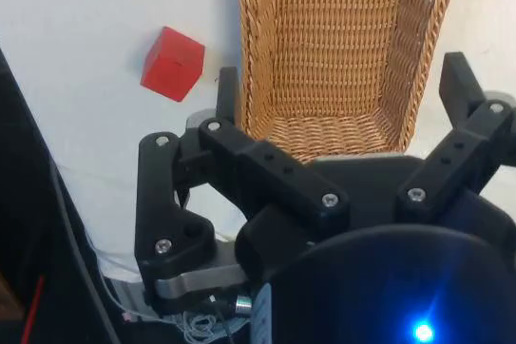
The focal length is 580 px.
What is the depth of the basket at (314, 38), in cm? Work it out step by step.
True size ≈ 18.6 cm
Endpoints: (242, 38), (436, 38)
Size in the image = 436 - 242 = 194 px
Depth = focal length · true size / size in the image = 580 · 18.6 / 194 = 55.6 cm
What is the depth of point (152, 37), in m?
0.630
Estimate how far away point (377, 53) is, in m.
0.633
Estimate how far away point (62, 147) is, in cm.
74.8
